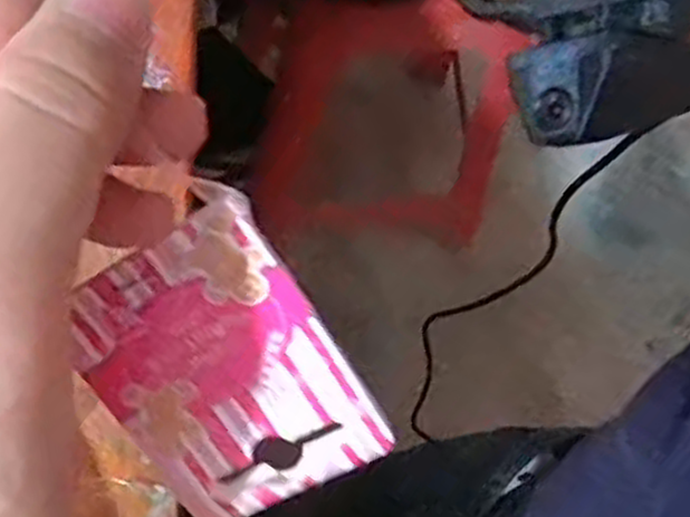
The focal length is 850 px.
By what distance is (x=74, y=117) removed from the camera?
11.3cm

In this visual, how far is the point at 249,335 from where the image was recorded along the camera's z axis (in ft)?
0.511

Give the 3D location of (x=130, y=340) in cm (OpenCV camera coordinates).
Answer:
(-4.0, 1.5, 15.5)

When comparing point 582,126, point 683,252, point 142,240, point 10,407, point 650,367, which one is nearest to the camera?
point 10,407

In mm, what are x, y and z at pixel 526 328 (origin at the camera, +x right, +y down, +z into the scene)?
(255, 106, 1260)

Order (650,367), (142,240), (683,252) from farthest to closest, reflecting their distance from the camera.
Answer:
(683,252) → (650,367) → (142,240)

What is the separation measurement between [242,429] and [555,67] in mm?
147

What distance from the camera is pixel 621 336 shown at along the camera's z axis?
125.2 cm

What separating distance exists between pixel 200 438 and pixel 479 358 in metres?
1.151

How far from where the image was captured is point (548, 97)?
10.09 inches

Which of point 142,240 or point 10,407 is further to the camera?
point 142,240

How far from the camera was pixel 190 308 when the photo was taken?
0.153 metres

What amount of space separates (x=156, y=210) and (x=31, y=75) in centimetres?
3.7

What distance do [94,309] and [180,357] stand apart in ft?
0.060

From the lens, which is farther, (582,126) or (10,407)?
(582,126)

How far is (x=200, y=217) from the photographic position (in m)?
0.145

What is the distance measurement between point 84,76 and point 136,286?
0.147 feet

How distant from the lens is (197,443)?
6.43 inches

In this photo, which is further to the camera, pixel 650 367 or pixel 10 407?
pixel 650 367

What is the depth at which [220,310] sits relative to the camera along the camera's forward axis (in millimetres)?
153

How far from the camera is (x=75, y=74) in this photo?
0.382ft

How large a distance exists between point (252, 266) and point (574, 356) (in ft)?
3.820

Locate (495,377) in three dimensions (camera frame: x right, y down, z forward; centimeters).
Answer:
(21.8, 18.1, 128.5)
